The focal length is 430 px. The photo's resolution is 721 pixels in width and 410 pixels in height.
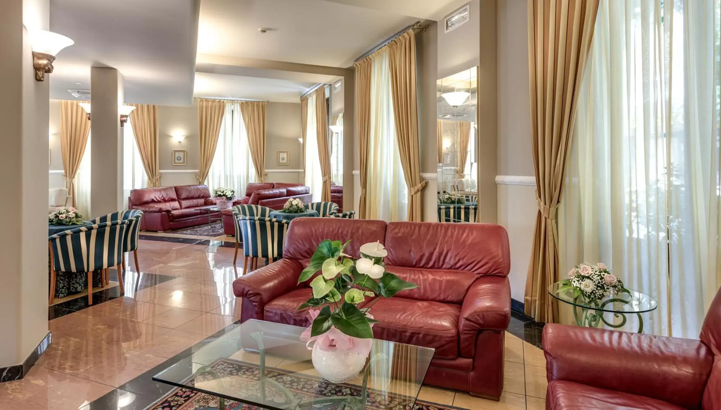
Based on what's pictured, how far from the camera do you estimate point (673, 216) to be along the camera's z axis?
266 centimetres

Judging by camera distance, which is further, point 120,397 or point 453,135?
point 453,135

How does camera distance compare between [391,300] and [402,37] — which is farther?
[402,37]

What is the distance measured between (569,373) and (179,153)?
12.0 m

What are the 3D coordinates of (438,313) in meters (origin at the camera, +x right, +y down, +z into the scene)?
(0.49, 0.68, 2.71)

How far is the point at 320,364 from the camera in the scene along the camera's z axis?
1.80 m

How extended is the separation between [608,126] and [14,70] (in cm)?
400

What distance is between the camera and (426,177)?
5742mm

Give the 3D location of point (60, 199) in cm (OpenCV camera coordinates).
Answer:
(-682, -13, 977)

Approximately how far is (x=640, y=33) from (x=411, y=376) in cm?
270

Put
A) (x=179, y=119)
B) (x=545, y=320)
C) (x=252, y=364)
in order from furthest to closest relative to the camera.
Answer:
1. (x=179, y=119)
2. (x=545, y=320)
3. (x=252, y=364)

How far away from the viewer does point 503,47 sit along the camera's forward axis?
427 cm

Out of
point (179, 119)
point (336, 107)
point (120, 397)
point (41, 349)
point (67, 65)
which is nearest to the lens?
point (120, 397)

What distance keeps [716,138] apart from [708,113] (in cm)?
16

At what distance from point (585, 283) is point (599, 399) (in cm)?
105

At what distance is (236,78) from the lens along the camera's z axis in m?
9.38

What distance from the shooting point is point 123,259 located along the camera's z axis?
511cm

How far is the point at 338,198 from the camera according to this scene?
919 centimetres

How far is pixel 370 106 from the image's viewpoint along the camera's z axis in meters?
7.10

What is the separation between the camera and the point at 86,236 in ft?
13.9

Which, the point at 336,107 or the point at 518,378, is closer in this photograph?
the point at 518,378

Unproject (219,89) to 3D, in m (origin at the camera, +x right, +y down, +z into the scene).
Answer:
(-3.54, -2.91, 10.81)

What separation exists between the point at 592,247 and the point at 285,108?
426 inches
